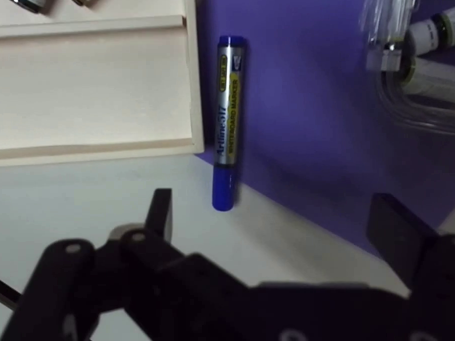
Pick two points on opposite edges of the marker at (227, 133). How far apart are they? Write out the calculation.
True span ≈ 13.2 cm
Opposite edges: (223, 211), (232, 36)
Span in pixels = sqrt((232 - 223)^2 + (211 - 36)^2) = 175 px
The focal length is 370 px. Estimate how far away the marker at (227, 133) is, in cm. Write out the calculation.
Distance = focal length * true span / span in pixels = 370 * 13.2 / 175 = 27.9 cm
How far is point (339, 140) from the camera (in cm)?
28.4
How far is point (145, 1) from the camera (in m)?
0.251
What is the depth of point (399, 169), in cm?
29.2
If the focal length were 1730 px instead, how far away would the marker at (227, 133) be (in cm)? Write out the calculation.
Distance = focal length * true span / span in pixels = 1730 * 13.2 / 175 = 130.5 cm
